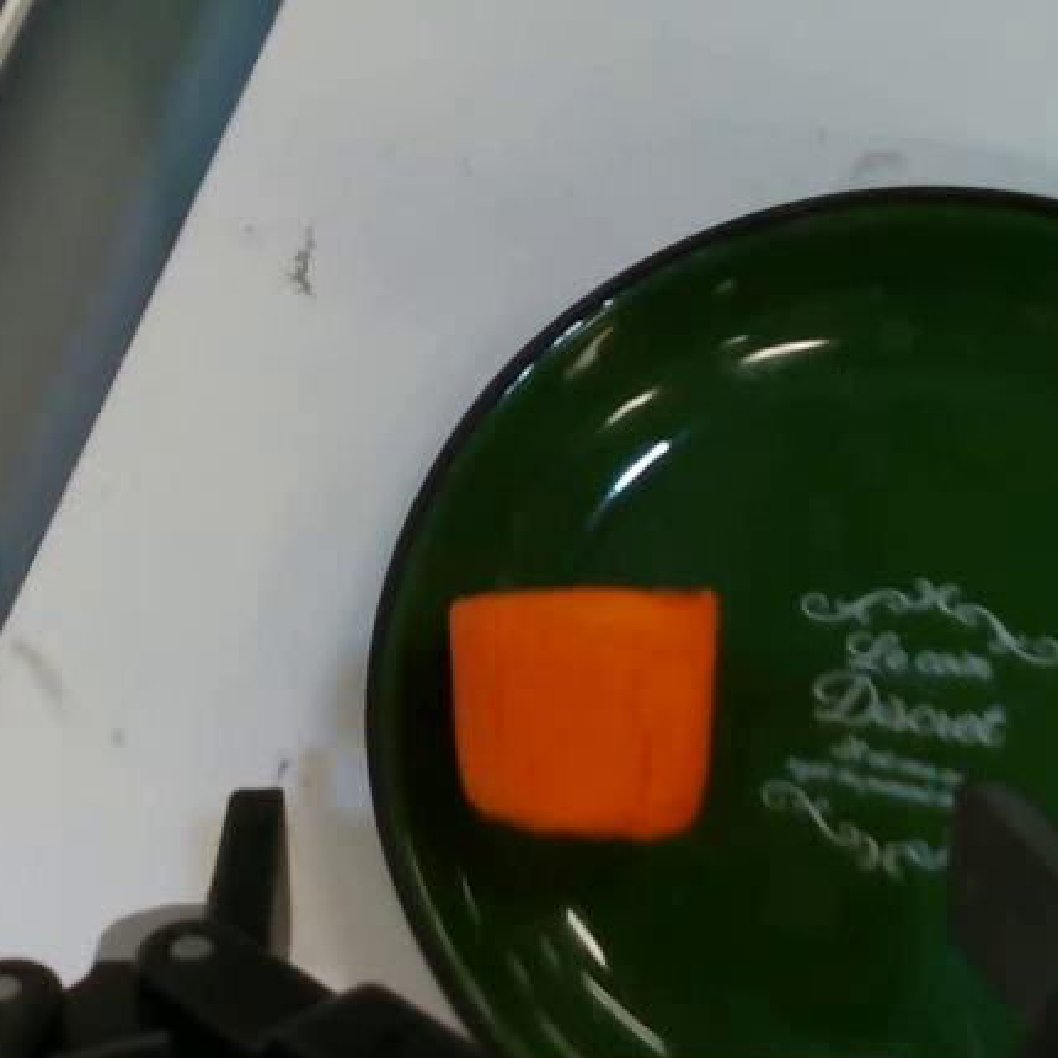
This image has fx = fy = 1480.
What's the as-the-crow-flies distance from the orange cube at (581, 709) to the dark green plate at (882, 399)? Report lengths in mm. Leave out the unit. 113
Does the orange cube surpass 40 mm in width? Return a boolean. True
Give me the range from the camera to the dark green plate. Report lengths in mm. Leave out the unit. 348
